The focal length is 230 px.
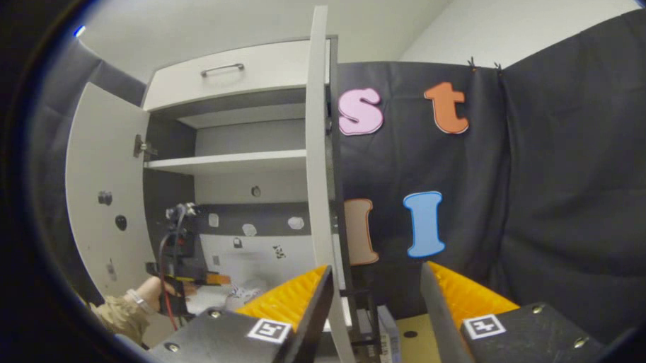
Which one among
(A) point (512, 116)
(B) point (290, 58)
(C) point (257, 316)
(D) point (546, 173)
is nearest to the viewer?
(C) point (257, 316)

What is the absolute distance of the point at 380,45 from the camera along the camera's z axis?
1.943 m

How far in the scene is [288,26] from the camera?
1.582 metres

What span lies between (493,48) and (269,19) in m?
1.770

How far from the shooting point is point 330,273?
0.143 metres

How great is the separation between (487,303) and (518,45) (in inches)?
54.50

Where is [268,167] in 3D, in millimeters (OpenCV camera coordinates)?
(-150, -42, 607)

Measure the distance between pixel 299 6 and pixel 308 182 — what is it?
2.000 m

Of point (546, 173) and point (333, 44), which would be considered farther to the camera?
point (546, 173)

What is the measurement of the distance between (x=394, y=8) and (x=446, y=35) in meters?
0.537

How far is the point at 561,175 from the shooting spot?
46.5 centimetres

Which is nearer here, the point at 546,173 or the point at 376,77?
the point at 546,173

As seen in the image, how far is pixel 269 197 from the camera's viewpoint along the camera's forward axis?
2.374 feet

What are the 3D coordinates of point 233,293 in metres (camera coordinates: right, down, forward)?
(-0.319, 0.412, 0.631)

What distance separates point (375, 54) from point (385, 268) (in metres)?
2.427

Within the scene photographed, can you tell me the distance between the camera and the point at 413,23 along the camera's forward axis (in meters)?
1.517

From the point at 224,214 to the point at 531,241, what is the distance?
1.132 m

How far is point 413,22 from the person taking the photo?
149.7 cm

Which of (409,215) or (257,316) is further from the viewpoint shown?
(409,215)

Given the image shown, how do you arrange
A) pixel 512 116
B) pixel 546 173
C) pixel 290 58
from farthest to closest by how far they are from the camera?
pixel 512 116
pixel 546 173
pixel 290 58

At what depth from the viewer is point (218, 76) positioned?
0.446 metres

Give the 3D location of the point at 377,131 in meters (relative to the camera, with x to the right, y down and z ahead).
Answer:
(0.208, -0.223, 0.844)

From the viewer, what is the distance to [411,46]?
1.899m
